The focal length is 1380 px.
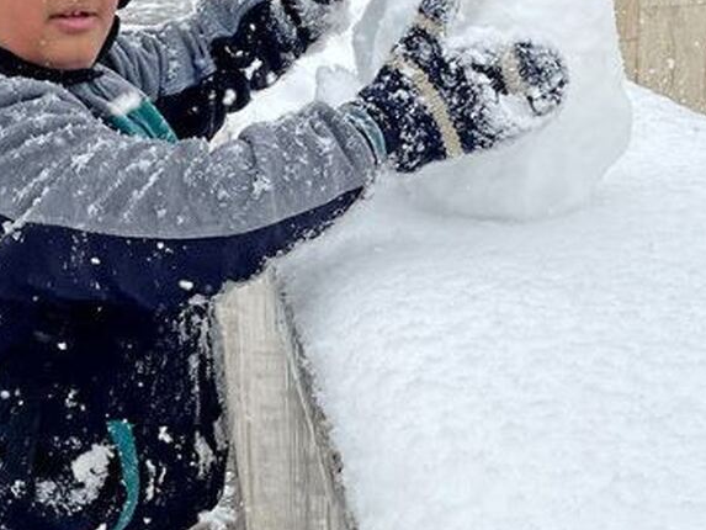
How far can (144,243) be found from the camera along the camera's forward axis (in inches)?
51.5

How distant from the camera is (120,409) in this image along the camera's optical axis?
1490 millimetres

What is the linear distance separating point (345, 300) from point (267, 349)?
0.65 meters

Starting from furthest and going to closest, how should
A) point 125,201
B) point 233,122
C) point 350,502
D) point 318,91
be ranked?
1. point 233,122
2. point 318,91
3. point 125,201
4. point 350,502

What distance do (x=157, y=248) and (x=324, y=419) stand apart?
233 millimetres

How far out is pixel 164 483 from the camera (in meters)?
1.57

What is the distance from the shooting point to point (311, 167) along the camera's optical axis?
136cm

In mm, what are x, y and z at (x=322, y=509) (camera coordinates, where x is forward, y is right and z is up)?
(1388, -31, -245)

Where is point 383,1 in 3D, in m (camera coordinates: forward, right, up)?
(1.87, 0.04, 0.36)

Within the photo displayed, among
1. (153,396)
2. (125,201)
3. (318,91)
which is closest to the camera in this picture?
(125,201)

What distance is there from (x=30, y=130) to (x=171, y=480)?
465mm

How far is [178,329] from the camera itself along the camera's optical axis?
1.57 metres

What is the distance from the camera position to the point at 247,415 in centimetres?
268

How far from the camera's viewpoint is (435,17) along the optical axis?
60.9 inches

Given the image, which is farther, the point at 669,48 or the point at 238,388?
the point at 669,48

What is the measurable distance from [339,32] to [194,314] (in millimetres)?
652

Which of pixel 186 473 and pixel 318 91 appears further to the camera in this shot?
pixel 318 91

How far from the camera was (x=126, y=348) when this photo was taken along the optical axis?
1.48 m

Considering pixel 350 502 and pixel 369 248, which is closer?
pixel 350 502

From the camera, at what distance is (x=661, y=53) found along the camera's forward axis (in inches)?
246

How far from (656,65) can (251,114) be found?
161 inches

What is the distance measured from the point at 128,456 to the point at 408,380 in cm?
42

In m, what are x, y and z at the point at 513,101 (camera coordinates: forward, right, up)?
(1.49, 0.17, 0.18)
